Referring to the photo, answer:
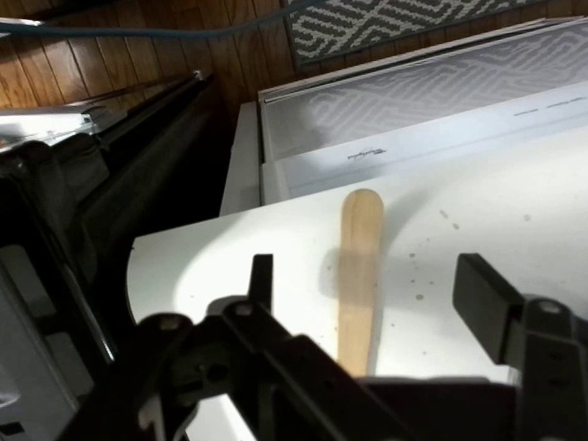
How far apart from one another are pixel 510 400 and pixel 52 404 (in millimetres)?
155

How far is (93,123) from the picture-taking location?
279mm

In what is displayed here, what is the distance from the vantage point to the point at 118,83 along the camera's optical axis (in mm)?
1027

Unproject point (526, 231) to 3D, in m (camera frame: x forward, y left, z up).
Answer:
(0.189, -0.095, -0.005)

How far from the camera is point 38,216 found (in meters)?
0.17

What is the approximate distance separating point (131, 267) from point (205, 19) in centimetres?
93.4

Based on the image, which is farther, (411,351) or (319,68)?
(319,68)

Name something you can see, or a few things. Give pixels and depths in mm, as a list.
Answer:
- white counter [539,221]: 187 mm
- flat wooden stick [358,270]: 189 mm

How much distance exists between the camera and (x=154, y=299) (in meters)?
0.19

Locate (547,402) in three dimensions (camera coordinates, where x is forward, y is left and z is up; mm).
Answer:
(80, -44, -32)

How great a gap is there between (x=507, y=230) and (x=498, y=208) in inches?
0.42

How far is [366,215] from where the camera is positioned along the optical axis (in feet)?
0.60

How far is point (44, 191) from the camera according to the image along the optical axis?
0.584 feet

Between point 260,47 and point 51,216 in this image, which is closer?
point 51,216

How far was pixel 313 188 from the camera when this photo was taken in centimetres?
31.9

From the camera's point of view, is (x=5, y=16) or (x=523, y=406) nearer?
(x=523, y=406)

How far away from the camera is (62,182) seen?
0.630 feet

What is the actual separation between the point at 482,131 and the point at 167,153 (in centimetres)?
26.6
